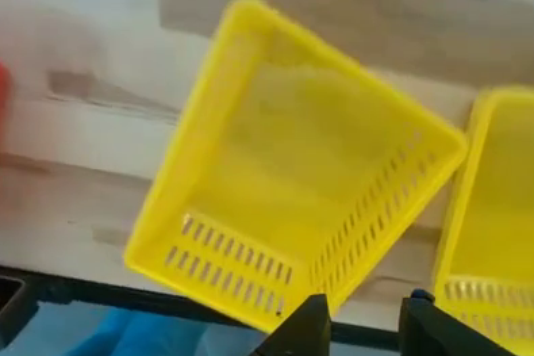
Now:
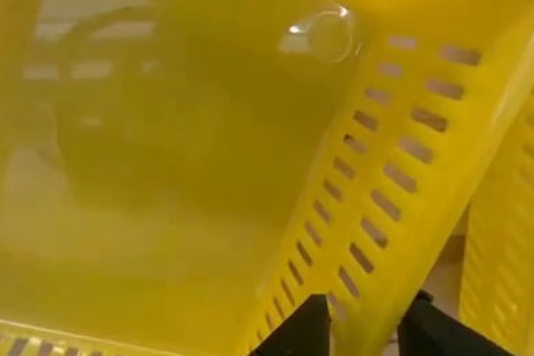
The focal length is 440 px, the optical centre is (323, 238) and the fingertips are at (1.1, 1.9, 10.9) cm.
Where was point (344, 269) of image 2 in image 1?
[365, 235]
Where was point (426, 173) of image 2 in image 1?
[404, 200]
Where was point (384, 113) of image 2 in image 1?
[401, 168]
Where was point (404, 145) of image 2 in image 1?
[401, 186]
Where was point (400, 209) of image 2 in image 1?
[391, 214]
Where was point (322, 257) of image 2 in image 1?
[358, 224]
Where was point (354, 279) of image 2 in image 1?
[368, 240]
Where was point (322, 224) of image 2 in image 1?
[363, 208]
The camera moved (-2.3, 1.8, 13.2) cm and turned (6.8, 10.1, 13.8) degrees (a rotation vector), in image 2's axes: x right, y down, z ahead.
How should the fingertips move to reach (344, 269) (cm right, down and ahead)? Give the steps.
In image 1: (365, 235)
Lens distortion: small
With the camera's turn undone = (365, 235) rotated by (-6.8, -10.1, -13.8) degrees = (292, 286)
Disparity in x = 292 − 344 = -52 px
Pixels from centre = 292 − 323 = -31 px
Depth = (focal length × move right − pixels from centre × move ahead) ÷ disparity = (440 × (-2.3) − (-31) × 13.2) ÷ (-52) = (-1012 − (-409.2)) ÷ (-52) = -602.8 ÷ (-52) = 11.6 cm
Right of the camera = (x − centre x) × depth ÷ focal length = (344 − 323) × 11.6 ÷ 440 = 0.6 cm
Down from the camera = (y − centre y) × depth ÷ focal length = (269 − 238) × 11.6 ÷ 440 = 0.8 cm
Offset = (right, down, depth) − fingertips = (0.6, 0.8, 11.6) − (1.1, 1.9, 10.9) = (-0.5, -1.1, 0.7) cm
Between the fingers? maybe
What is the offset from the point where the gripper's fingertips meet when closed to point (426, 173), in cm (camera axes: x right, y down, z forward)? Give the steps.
In image 1: (404, 200)
Lens distortion: small
With the camera's turn undone = (404, 200) rotated by (-6.8, -10.1, -13.8) degrees = (321, 243)
Disparity in x = 321 − 426 = -105 px
Pixels from centre = 321 − 323 = -2 px
Depth = (focal length × move right − pixels from centre × move ahead) ÷ disparity = (440 × (-2.3) − (-2) × 13.2) ÷ (-105) = (-1012 − (-26.4)) ÷ (-105) = -985.6 ÷ (-105) = 9.4 cm
Right of the camera = (x − centre x) × depth ÷ focal length = (426 − 323) × 9.4 ÷ 440 = 2.2 cm
Down from the camera = (y − centre y) × depth ÷ focal length = (173 − 238) × 9.4 ÷ 440 = -1.4 cm
Offset = (right, down, depth) − fingertips = (2.2, -1.4, 9.4) − (1.1, 1.9, 10.9) = (1.1, -3.3, -1.5) cm
Between the fingers? no
